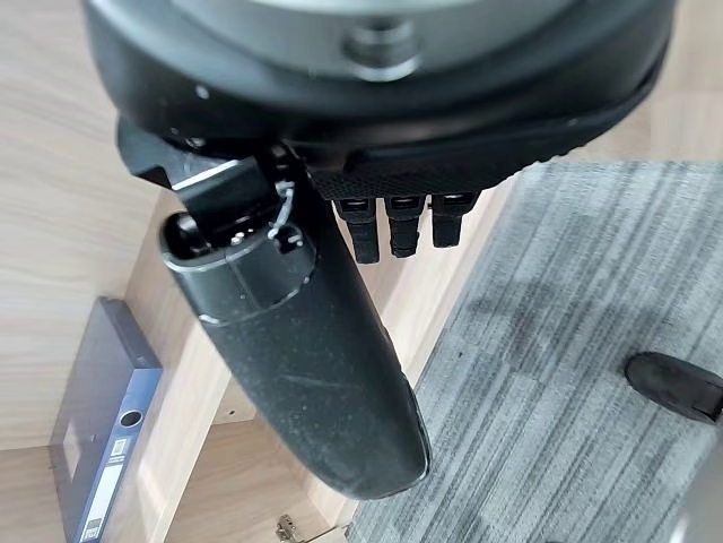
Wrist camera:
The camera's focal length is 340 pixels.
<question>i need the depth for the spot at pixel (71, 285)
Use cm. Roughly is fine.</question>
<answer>50 cm from the camera.</answer>
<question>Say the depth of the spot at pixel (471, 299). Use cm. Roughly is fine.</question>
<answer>The depth is 66 cm.</answer>
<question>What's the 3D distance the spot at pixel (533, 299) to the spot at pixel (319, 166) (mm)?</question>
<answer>They're about 623 mm apart.</answer>
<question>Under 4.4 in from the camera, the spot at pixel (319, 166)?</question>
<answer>yes</answer>
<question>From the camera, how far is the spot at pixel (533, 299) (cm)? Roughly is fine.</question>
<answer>Its depth is about 60 cm.</answer>
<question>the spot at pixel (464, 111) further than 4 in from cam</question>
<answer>no</answer>
